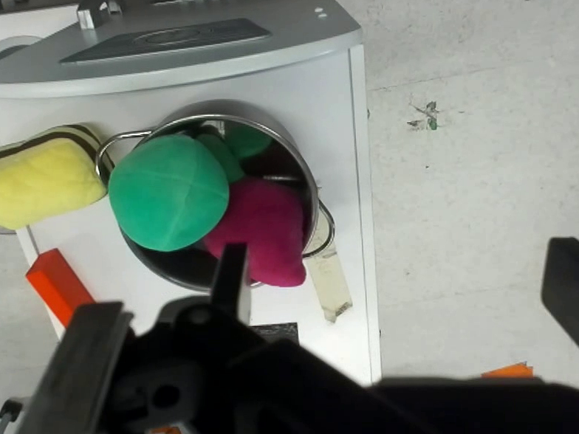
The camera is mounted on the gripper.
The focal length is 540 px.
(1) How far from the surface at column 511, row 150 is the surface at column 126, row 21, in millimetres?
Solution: 937 mm
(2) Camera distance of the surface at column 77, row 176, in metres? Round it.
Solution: 0.32 m
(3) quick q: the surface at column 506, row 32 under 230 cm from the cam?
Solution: Yes
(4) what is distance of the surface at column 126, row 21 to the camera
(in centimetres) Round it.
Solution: 49 cm
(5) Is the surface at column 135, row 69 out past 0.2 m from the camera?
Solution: Yes
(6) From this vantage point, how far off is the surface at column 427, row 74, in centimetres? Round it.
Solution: 111 cm
